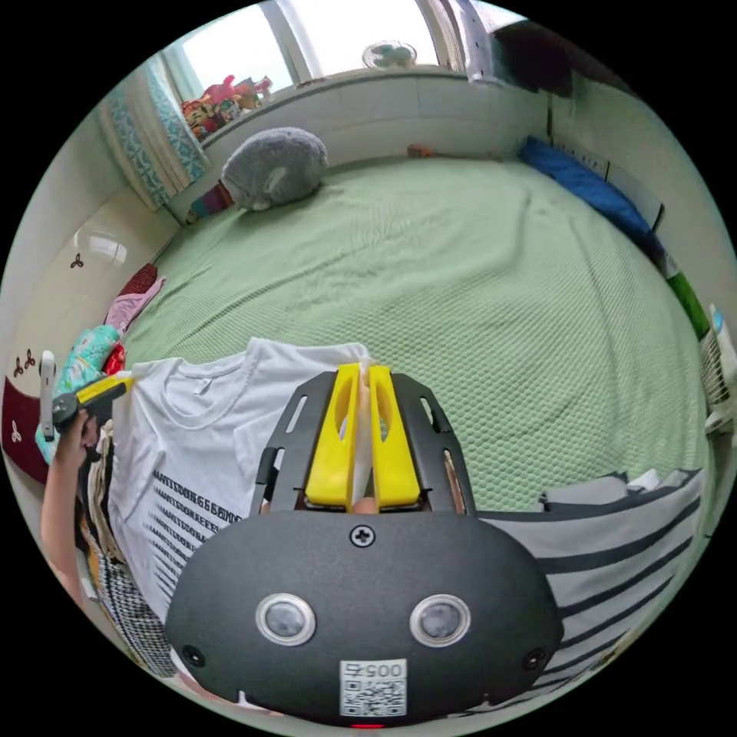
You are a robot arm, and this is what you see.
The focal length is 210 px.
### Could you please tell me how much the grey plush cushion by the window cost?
The photo can't show that.

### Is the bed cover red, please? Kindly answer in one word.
No

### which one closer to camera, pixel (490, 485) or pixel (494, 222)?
pixel (490, 485)

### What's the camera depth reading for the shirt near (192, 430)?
approx. 25.5 centimetres

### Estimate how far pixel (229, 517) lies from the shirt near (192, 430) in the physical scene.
approx. 14.6 centimetres

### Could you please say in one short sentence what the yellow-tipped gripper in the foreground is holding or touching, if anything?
It appears to be touching the white shirt near its shoulder or sleeve.

